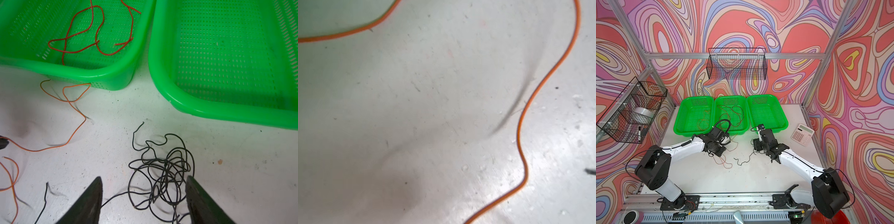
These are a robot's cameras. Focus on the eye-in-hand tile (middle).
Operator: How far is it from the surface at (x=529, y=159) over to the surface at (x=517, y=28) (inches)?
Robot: 3 in.
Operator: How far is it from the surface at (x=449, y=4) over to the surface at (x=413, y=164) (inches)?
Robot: 3 in.
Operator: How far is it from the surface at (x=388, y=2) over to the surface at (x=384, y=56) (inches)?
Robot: 1 in.
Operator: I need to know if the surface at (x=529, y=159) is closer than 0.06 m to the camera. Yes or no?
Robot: No.
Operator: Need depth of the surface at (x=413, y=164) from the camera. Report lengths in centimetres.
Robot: 12 cm.
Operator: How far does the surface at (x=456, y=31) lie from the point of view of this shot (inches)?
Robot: 5 in.
